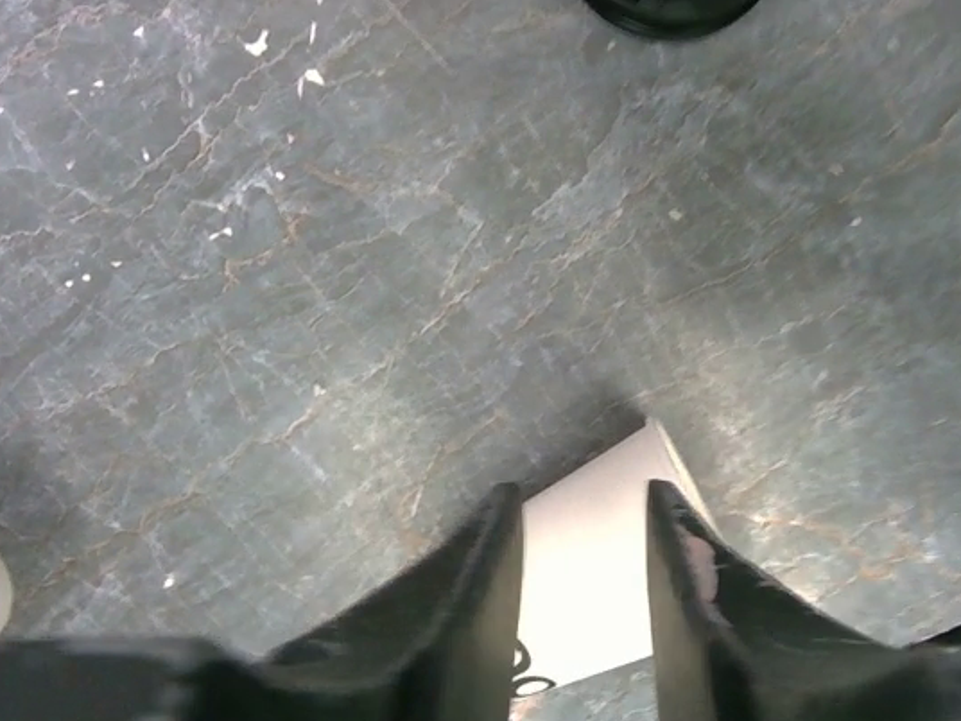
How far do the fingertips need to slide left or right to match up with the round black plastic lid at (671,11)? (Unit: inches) Approximately 1.3 inches right.
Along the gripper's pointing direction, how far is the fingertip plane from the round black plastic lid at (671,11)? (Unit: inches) 8.8 inches from the fingertips.
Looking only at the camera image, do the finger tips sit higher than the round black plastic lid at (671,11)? No.
